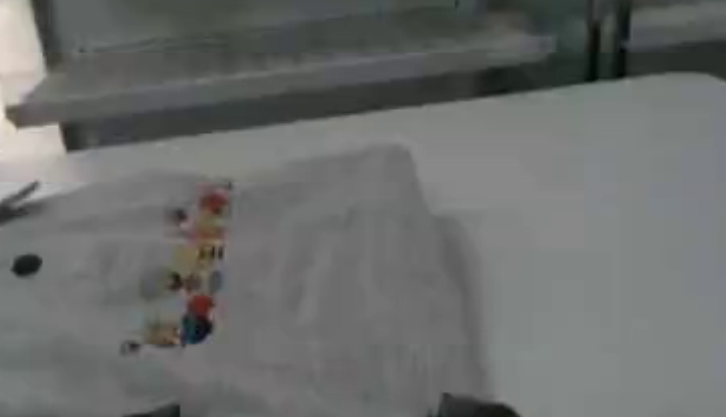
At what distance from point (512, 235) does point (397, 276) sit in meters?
0.096

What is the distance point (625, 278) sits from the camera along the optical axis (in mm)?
311

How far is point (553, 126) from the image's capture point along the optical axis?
52.7 centimetres

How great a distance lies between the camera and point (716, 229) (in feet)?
1.148

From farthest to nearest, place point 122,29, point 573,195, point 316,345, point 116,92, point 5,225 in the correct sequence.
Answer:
point 122,29 → point 116,92 → point 573,195 → point 5,225 → point 316,345

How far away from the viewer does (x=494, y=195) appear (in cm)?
41.4

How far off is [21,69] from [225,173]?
1350 mm

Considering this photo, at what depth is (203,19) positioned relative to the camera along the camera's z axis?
4.688 feet

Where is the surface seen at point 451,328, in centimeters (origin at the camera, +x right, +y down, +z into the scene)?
(3.4, 4.8, 26.4)

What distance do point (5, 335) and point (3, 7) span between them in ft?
5.083

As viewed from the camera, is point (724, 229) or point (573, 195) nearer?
point (724, 229)

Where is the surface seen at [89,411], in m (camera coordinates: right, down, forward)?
(-0.099, 0.073, 0.228)

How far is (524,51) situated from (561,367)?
38.53 inches

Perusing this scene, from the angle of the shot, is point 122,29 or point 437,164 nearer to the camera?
point 437,164

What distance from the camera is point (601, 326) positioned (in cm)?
27.8

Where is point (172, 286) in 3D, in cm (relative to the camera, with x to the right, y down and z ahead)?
(-8.4, 3.4, 28.8)

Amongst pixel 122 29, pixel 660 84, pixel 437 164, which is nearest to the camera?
pixel 437 164

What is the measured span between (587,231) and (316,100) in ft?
3.824

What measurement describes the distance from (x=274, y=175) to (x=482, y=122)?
0.241 metres

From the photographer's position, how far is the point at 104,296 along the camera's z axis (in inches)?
11.11

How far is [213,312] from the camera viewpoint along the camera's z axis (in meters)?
0.275

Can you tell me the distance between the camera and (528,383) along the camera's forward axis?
24.6cm

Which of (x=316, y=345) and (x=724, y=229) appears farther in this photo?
(x=724, y=229)
